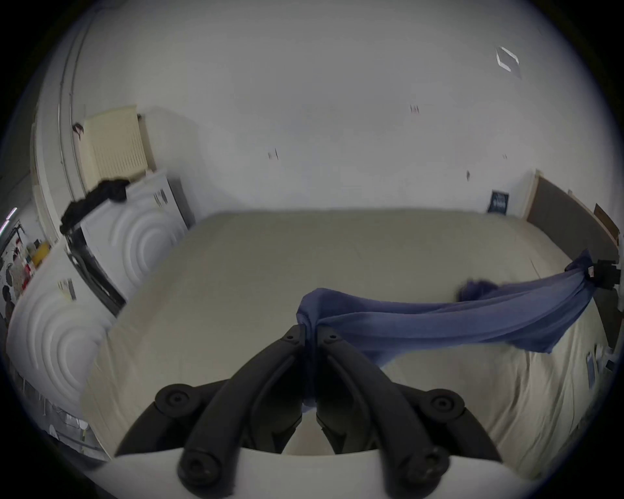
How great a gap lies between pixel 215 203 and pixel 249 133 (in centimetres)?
45.0

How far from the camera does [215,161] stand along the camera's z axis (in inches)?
31.60

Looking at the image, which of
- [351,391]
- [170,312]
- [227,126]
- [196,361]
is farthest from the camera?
[227,126]

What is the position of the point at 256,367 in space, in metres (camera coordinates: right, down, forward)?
(-0.023, 0.050, 0.066)

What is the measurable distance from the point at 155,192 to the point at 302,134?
0.772 meters

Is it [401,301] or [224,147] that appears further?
[224,147]

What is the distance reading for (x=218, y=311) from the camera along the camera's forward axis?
0.400 metres

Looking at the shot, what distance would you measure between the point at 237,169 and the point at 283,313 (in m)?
0.768

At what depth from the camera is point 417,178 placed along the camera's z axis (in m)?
0.735

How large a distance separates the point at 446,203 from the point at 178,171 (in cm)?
151.0

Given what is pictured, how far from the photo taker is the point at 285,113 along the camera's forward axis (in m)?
0.643

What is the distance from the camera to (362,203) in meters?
0.858

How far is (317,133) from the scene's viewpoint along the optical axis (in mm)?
685

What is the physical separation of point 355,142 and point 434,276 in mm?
613

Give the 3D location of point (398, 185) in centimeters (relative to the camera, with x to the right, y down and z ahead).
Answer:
(40.3, -30.7, 77.2)

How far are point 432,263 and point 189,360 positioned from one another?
0.665 meters

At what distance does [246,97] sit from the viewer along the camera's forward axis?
0.598 meters

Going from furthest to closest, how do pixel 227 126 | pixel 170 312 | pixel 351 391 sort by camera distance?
pixel 227 126
pixel 170 312
pixel 351 391

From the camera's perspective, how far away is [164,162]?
31.66 inches

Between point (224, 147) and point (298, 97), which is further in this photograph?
point (224, 147)

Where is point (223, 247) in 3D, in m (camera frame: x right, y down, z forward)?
(-0.328, -0.012, 0.629)

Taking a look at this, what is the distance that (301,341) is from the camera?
0.296ft

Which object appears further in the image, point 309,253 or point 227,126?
point 227,126
